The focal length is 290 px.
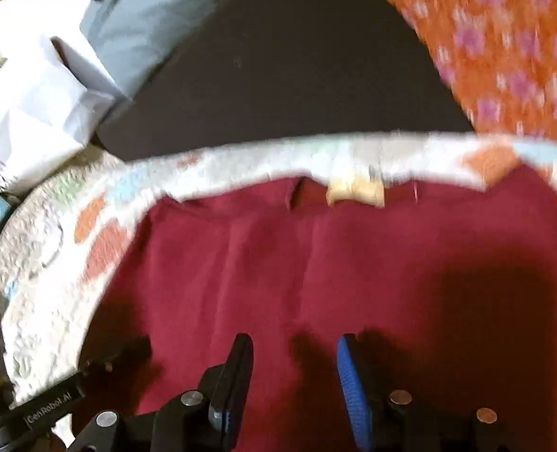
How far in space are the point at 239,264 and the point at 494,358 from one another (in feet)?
0.534

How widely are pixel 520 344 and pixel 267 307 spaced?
5.70 inches

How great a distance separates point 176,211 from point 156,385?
5.84 inches

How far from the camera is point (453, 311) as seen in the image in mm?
123

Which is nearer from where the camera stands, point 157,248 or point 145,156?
point 157,248

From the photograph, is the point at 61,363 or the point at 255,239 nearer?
the point at 255,239

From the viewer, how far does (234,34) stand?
0.285 meters

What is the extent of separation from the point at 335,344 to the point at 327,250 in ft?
0.198

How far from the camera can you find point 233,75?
32.6 cm

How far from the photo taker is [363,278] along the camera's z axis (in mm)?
156

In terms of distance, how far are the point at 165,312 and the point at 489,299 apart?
0.209 m

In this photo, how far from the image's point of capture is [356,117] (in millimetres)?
305

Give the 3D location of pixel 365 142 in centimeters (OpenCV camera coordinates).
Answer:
(9.0, -9.0, 28.6)

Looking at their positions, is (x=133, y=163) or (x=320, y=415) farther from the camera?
(x=133, y=163)

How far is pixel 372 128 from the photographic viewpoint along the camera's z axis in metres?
0.306

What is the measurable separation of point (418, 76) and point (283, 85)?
0.150 meters

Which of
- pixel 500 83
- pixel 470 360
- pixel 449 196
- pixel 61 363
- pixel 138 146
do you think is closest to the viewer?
pixel 470 360

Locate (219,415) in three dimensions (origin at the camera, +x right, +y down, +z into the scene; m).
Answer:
(-0.017, 0.051, 0.065)

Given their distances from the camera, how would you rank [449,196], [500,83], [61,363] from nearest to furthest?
[449,196] < [500,83] < [61,363]

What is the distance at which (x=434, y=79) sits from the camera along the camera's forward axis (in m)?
0.240

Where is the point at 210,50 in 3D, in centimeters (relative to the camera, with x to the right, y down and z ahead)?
(-8.6, -22.5, 31.2)

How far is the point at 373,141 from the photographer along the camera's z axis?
0.927ft

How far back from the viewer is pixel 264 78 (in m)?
0.314
